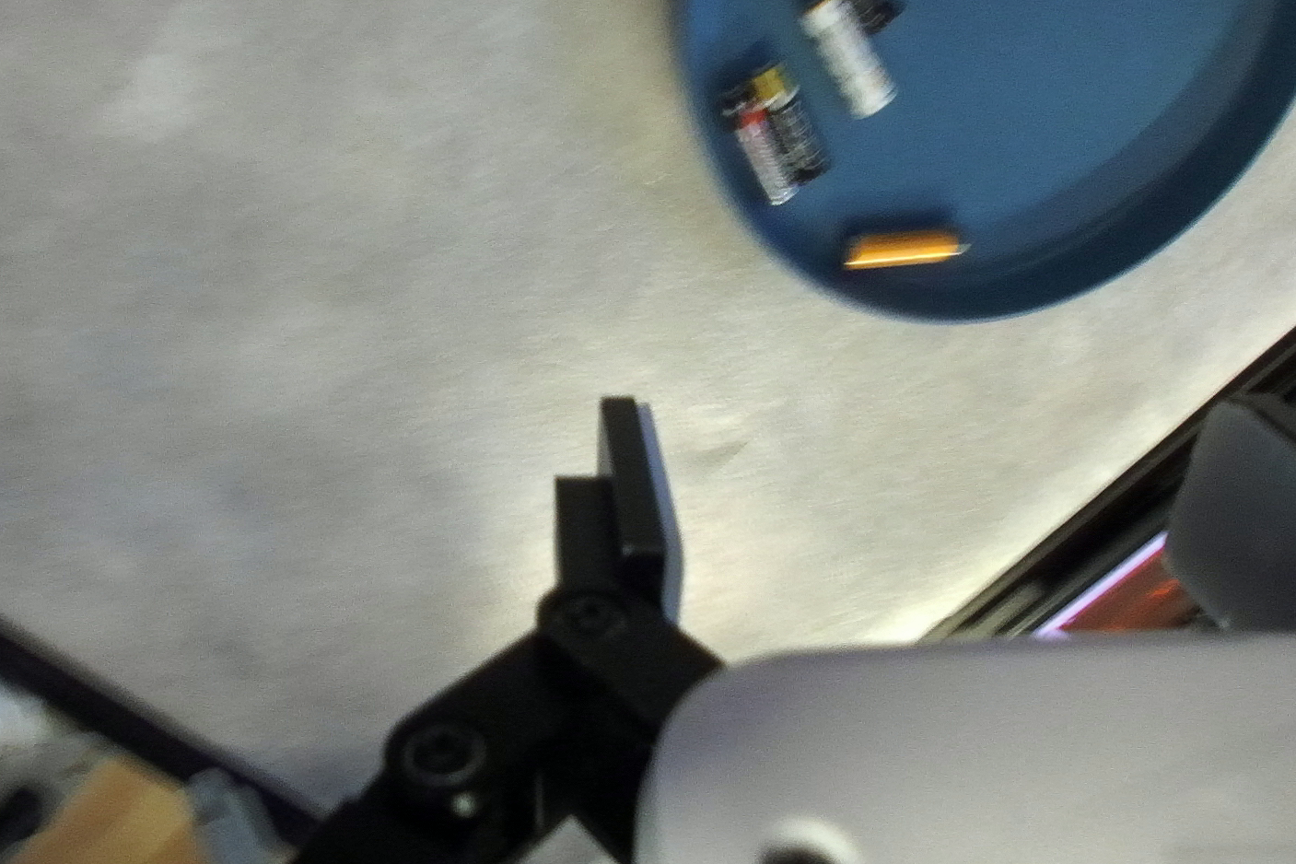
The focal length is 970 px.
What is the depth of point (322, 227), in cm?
40.5
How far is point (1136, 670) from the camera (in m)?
0.078
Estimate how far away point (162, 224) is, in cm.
40.1
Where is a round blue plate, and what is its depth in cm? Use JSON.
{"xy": [1101, 42], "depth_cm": 39.1}
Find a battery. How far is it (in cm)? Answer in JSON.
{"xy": [831, 26], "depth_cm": 37.6}
